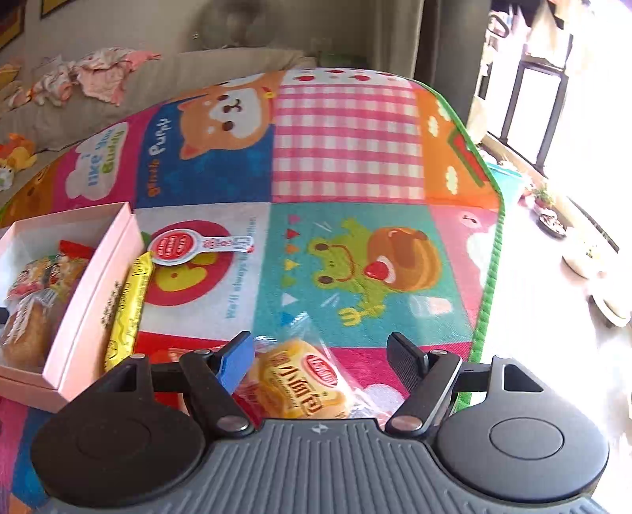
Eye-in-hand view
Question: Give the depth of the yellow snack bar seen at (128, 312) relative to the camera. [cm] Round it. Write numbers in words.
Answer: twenty centimetres

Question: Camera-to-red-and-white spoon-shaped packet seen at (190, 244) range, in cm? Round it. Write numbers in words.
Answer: twenty-nine centimetres

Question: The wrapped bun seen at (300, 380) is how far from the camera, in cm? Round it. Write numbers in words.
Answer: seventeen centimetres

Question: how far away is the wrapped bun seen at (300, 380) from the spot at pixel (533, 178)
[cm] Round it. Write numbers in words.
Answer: two hundred fifty-three centimetres

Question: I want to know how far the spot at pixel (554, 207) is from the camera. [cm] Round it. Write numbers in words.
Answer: one hundred sixty-seven centimetres

